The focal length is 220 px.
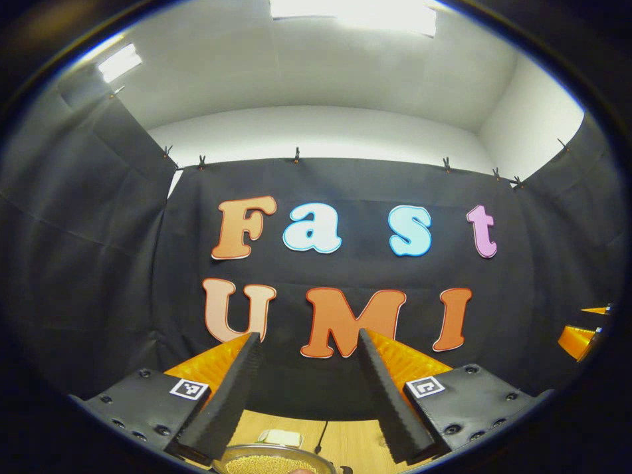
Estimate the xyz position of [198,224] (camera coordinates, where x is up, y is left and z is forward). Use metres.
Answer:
(0.059, 0.475, 0.756)

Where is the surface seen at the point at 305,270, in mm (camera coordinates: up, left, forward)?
(-117, 32, 645)

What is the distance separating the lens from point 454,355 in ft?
1.63

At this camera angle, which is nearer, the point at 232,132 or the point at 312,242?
the point at 312,242

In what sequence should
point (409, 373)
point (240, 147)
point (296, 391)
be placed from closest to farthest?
point (409, 373)
point (296, 391)
point (240, 147)

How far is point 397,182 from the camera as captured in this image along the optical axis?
69.9 centimetres

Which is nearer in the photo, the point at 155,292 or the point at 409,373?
the point at 409,373

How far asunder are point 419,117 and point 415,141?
0.48 meters

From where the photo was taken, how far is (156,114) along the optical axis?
1.47 meters

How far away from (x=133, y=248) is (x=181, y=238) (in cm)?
21.4

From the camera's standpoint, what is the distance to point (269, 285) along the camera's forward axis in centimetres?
64.9

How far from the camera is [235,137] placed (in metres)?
1.66

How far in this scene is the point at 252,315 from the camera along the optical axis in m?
0.62

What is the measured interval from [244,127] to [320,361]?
2117mm

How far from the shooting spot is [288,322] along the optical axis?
24.01 inches

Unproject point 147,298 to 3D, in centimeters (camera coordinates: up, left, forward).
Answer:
(-28.2, 67.3, 61.3)

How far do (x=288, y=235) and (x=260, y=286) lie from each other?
21.3 cm

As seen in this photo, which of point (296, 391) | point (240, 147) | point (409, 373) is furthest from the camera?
point (240, 147)

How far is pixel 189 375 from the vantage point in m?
0.07

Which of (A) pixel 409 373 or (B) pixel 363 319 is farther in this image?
(B) pixel 363 319

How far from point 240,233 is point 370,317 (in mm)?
536

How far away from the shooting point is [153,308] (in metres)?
0.63

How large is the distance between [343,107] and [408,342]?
2.10 meters
